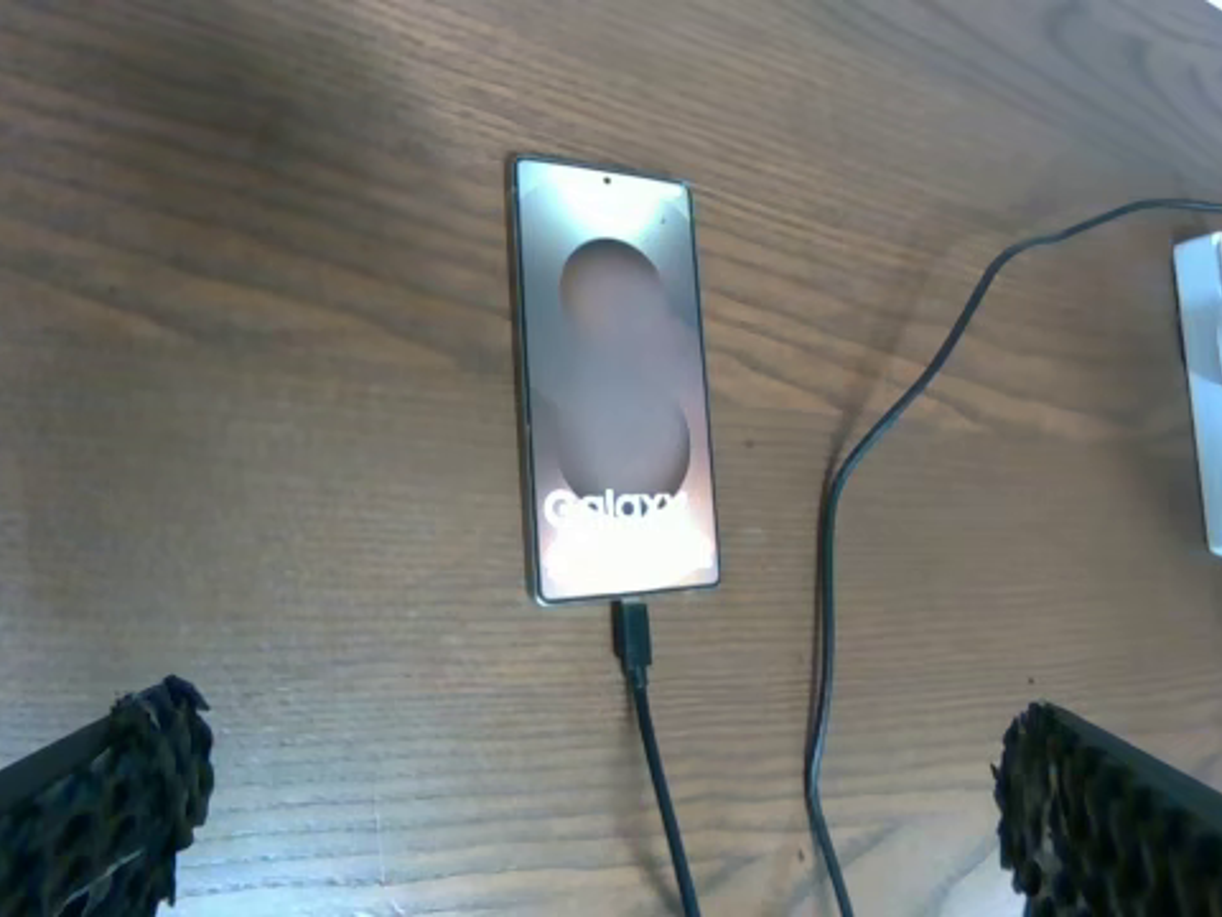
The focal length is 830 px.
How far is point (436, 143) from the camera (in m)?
0.29
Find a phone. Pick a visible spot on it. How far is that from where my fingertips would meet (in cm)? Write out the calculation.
Where the fingertips would meet: at (596, 752), depth ≈ 9.5 cm
Phone: at (607, 271), depth ≈ 31.3 cm
Ahead = object depth - fingertip depth = 31.3 - 9.5 = 21.8 cm
Right of the fingertips ≈ 0.2 cm
Down from the fingertips ≈ -10.5 cm
Total distance = √(ahead² + right² + down²) = √(21.8² + 0.2² + (-10.5)²) = 24.2 cm
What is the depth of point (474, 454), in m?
0.29
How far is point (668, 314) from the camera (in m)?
0.33
